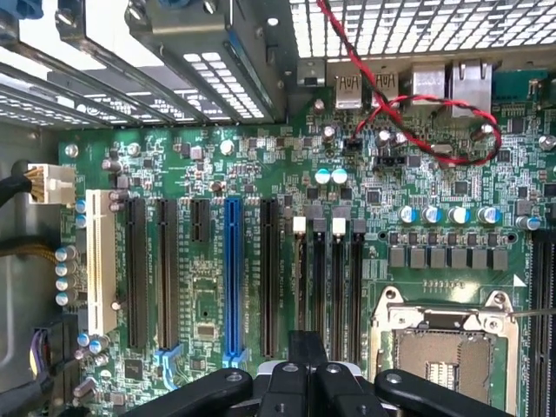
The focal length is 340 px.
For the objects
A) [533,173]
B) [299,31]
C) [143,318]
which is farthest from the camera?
[143,318]

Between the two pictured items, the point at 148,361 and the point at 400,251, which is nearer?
the point at 400,251

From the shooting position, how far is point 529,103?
178mm

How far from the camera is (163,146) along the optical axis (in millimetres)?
206

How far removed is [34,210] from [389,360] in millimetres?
228

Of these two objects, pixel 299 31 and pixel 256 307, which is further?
pixel 256 307

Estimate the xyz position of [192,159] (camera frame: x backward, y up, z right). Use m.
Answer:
(-0.204, 0.032, -0.051)

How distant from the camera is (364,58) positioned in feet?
0.501

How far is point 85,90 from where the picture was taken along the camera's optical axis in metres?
0.143

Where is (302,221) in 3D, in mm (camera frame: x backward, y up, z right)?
(-178, -5, 13)

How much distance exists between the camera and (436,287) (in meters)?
0.187

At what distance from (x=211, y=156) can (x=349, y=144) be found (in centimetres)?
8.1

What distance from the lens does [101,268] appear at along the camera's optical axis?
198 mm

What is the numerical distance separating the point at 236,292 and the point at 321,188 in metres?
0.076

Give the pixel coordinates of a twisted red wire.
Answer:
(418, 114)

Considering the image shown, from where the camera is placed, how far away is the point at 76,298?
0.216 metres

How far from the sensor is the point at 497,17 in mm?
120

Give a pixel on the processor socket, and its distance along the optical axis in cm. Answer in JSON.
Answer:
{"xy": [447, 347], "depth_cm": 18.6}

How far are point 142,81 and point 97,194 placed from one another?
9.4 cm
